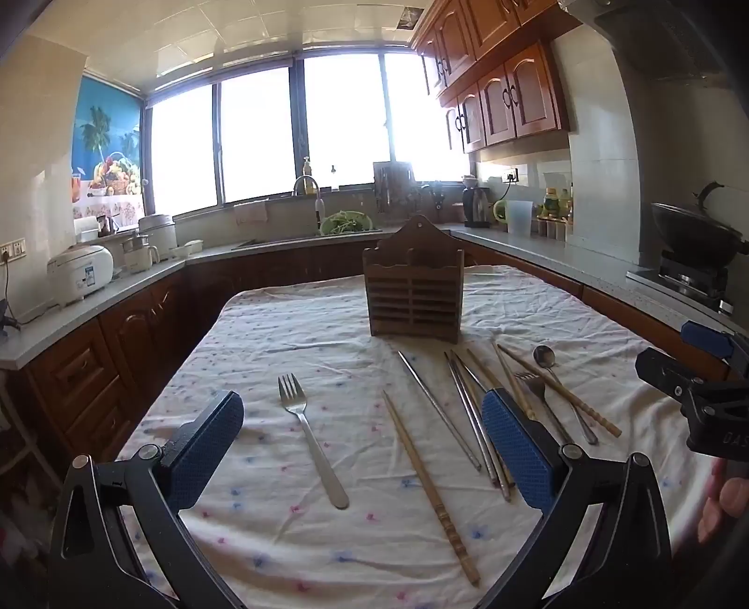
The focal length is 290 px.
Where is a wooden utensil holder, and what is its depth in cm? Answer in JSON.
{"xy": [414, 269], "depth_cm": 40.5}
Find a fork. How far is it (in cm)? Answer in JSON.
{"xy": [290, 389], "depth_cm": 33.0}
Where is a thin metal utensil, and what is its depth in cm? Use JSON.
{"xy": [456, 434], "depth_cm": 24.7}
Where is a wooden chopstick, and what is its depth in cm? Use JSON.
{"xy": [430, 489], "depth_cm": 19.3}
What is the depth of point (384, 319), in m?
0.455
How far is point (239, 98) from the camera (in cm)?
168.2
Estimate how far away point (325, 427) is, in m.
0.276
